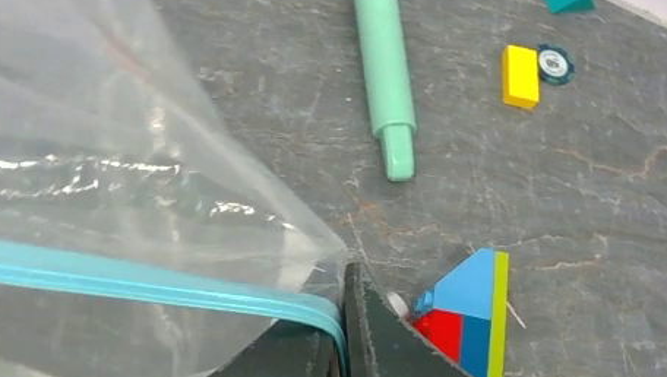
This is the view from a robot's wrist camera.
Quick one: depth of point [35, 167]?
The depth is 40.0 centimeters.
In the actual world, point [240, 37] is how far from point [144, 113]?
My estimate is 9.7 centimeters.
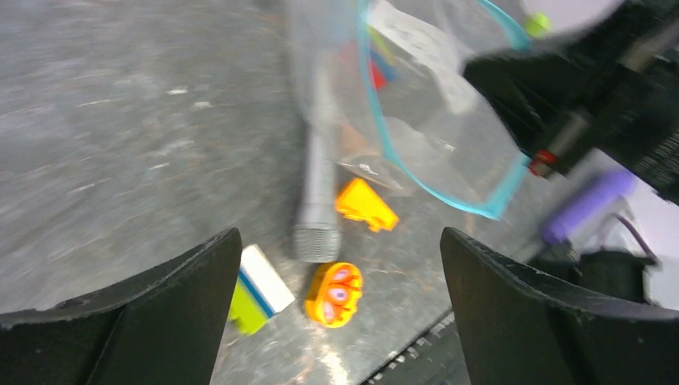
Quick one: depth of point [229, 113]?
The depth is 35.3 centimeters.
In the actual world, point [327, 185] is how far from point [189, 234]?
My estimate is 13.9 centimeters.
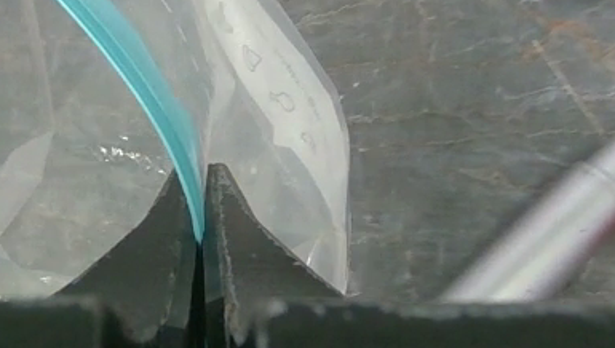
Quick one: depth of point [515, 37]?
The depth is 36.4 centimeters.
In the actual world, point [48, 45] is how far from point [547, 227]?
My estimate is 32.5 centimeters.
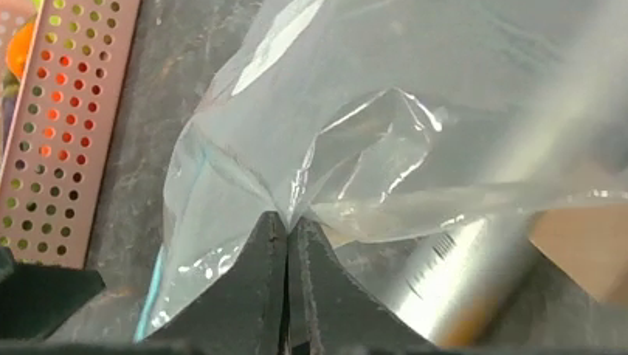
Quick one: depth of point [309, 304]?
The depth is 9.4 centimeters.
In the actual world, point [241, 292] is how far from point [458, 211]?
My estimate is 12.9 centimeters.
